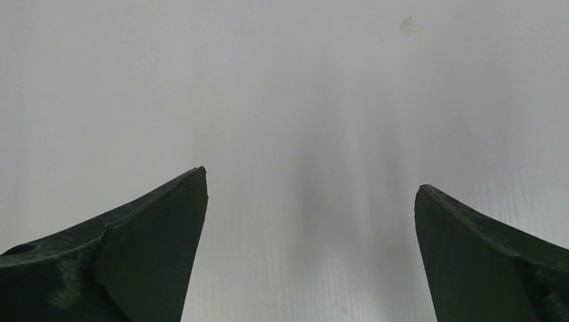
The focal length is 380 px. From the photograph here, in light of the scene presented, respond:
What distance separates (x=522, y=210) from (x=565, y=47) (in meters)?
0.111

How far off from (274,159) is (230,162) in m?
0.035

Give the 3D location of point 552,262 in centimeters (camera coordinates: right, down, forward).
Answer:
(5.2, 2.0, 7.0)

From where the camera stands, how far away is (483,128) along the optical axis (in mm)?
238

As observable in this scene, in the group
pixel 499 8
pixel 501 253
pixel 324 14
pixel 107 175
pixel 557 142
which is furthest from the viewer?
pixel 107 175

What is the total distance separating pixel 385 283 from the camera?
0.241 m

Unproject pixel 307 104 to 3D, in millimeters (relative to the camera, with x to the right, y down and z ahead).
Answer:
(17, -41, 278)

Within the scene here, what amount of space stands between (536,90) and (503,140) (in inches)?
1.56

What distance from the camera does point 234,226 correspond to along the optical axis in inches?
10.99

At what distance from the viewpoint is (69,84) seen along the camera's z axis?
0.352 metres

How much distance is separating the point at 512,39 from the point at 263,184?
0.199 meters

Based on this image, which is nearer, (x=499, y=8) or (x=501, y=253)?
(x=501, y=253)

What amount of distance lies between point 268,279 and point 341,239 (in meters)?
0.058

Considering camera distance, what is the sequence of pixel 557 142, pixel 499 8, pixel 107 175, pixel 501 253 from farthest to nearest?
pixel 107 175
pixel 499 8
pixel 557 142
pixel 501 253

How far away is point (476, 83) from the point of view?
0.244m

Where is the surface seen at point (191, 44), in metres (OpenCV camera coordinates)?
(-0.077, -0.097, 0.319)

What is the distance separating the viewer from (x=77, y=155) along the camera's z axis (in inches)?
13.14

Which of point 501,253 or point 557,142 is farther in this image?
point 557,142

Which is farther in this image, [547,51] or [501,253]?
[547,51]

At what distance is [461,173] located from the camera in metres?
0.237

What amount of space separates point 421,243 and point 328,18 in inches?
7.99

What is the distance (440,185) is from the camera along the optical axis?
240mm

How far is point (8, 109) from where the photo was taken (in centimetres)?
36.8
